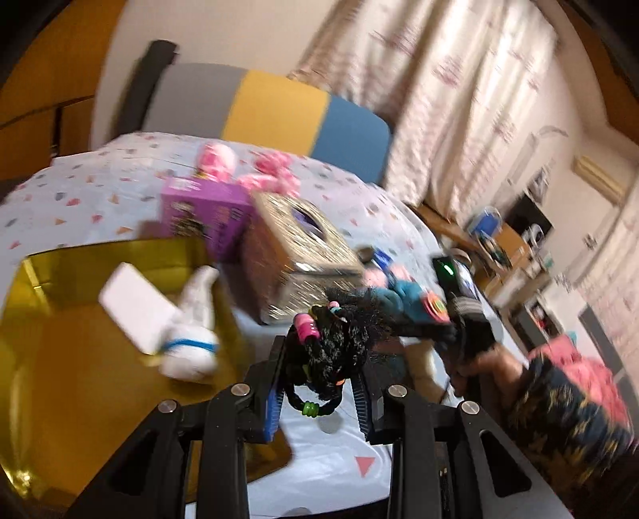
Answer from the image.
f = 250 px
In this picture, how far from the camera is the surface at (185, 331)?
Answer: Roughly 19.4 cm
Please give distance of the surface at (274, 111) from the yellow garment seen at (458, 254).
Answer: Not in this picture
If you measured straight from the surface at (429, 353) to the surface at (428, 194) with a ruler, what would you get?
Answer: Roughly 121.3 cm
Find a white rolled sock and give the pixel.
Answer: (191, 339)
